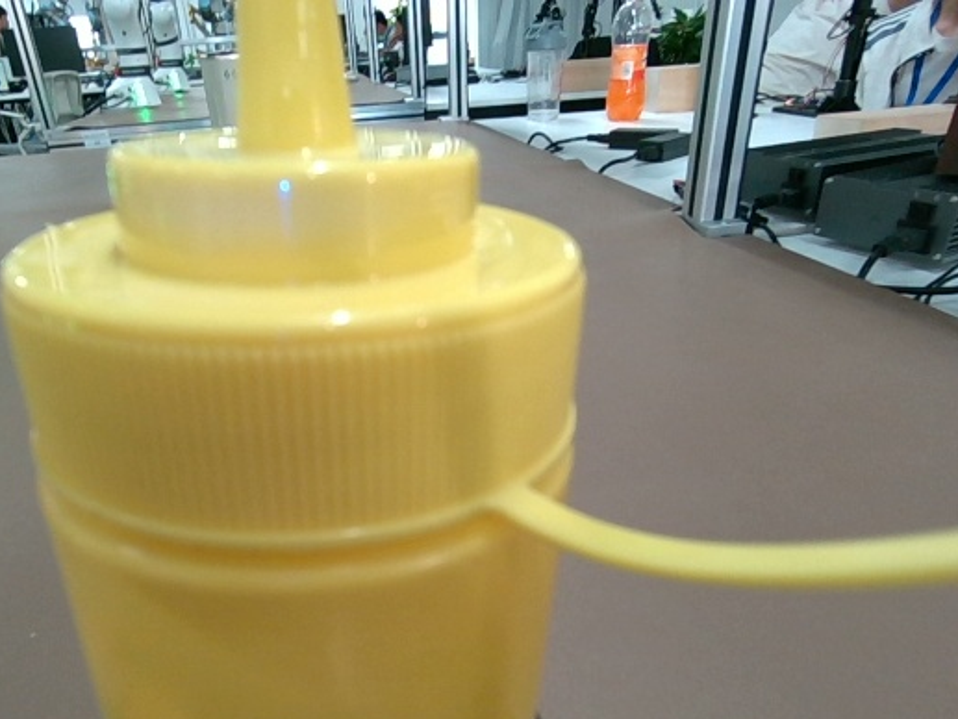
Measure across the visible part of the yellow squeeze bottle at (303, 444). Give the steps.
Actual size ≈ 5.8 cm
Endpoints: (34, 444), (569, 444)
Size in the image = 569 - 34 = 535 px
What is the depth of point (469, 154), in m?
0.073
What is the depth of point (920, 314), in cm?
47.8
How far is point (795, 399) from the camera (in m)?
0.381
